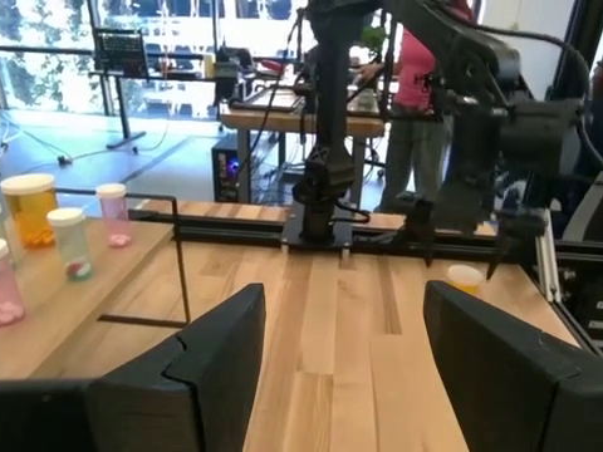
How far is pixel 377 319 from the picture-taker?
0.56 m

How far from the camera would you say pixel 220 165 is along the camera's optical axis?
2767 mm

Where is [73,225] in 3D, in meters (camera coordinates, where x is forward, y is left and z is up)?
(0.340, 0.191, 0.000)

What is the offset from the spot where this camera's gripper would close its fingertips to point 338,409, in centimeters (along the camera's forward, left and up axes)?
(31.2, -2.7, -17.2)

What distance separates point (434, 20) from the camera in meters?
0.47

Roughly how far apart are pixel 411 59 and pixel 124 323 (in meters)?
1.92

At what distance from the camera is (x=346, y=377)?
462 millimetres

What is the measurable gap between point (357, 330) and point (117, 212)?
1.072 ft

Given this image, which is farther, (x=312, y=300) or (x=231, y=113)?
(x=231, y=113)

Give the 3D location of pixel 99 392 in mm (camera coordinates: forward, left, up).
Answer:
(37, 19, -15)

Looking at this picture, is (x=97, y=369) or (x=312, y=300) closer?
(x=97, y=369)

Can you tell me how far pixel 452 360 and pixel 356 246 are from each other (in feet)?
2.13

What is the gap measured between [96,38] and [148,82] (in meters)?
0.61

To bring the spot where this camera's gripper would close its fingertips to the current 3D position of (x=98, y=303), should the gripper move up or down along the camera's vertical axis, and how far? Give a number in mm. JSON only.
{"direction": "down", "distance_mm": 43}

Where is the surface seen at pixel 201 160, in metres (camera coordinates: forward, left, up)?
(3.815, 0.932, 0.614)

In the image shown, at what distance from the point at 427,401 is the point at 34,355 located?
370mm

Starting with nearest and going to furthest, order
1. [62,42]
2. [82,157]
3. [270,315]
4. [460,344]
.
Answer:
[460,344] → [270,315] → [82,157] → [62,42]

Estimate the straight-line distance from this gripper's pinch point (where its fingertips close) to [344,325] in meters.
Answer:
0.46

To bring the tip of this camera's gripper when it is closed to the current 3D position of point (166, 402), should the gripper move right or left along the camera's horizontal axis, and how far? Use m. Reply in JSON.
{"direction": "left", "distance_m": 0.028}

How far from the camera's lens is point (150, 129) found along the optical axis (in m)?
4.55

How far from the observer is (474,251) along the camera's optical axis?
73.0 cm

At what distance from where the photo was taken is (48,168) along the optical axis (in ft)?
11.54

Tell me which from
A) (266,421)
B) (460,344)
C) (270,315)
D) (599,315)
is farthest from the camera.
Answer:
(599,315)

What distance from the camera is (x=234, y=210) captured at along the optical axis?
2.867 feet

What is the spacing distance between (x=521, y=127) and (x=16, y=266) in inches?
20.28

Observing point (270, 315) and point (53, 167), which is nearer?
point (270, 315)

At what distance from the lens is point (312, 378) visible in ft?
1.51
